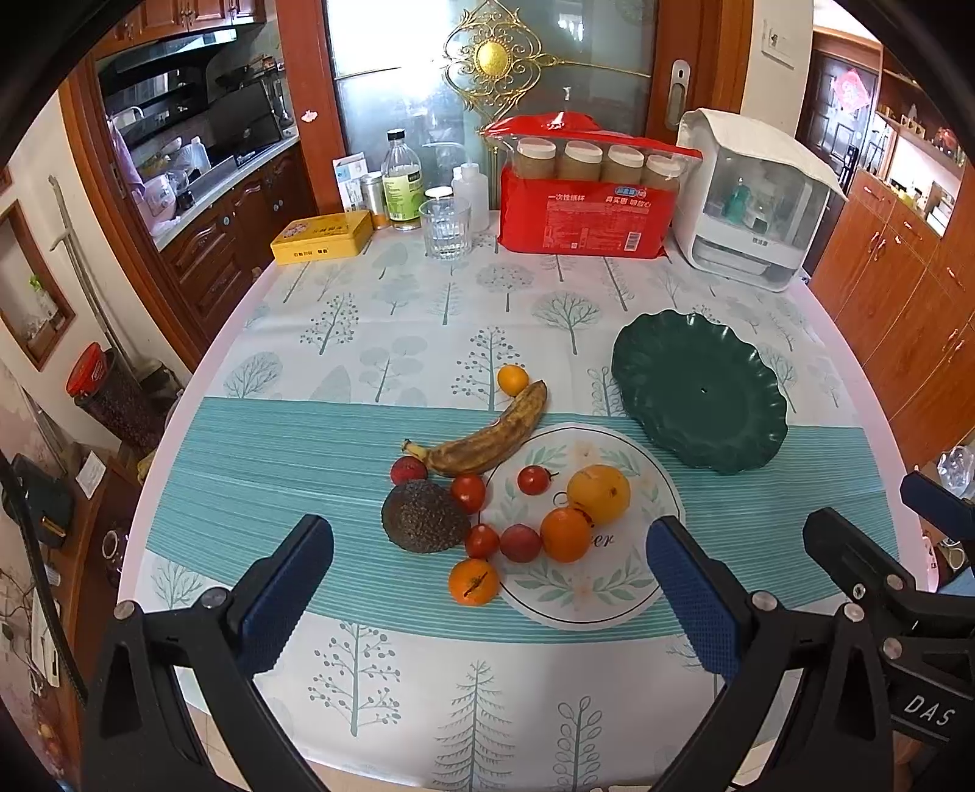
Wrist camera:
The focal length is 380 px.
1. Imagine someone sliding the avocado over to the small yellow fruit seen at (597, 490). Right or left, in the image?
Right.
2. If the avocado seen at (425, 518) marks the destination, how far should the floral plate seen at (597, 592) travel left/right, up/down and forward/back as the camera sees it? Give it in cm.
14.2cm left / 7.3cm up / 1.0cm back.
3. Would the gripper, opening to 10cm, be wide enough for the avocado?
Yes.
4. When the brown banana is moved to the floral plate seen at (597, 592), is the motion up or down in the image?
Down.
